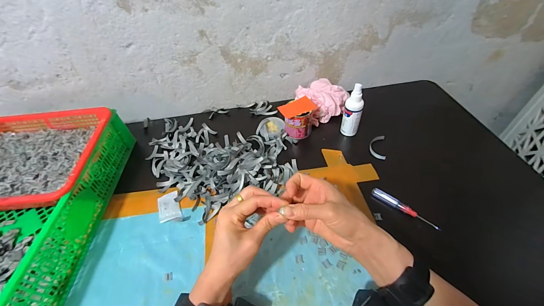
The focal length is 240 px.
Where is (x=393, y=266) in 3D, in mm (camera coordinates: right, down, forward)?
(151, 140, 297)

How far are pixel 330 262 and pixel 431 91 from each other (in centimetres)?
57.9

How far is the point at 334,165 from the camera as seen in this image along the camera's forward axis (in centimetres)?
52.4

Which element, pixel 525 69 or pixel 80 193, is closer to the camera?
pixel 80 193

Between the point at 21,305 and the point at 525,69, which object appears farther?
the point at 525,69

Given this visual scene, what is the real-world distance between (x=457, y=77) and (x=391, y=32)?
312mm

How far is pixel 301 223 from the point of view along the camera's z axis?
351 millimetres

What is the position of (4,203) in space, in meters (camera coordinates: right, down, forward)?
(-0.425, 0.080, 0.382)

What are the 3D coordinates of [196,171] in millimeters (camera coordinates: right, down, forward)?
(-165, 40, 527)

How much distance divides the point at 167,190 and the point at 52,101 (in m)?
0.397

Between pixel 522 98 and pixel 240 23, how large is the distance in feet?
3.110

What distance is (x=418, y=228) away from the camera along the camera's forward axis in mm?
405

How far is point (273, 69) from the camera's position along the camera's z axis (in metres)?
0.630

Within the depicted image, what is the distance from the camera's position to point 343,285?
36.7 centimetres

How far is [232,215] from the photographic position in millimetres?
297

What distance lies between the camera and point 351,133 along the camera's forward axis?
572 millimetres

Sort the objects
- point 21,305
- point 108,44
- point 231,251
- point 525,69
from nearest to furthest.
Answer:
1. point 231,251
2. point 21,305
3. point 108,44
4. point 525,69

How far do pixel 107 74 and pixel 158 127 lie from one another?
6.53 inches

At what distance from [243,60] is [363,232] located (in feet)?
1.582

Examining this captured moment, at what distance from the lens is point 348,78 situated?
67.8 cm

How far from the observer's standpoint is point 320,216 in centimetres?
30.4

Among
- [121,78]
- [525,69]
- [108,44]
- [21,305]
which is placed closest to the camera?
[21,305]

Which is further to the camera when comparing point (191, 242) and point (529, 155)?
point (529, 155)
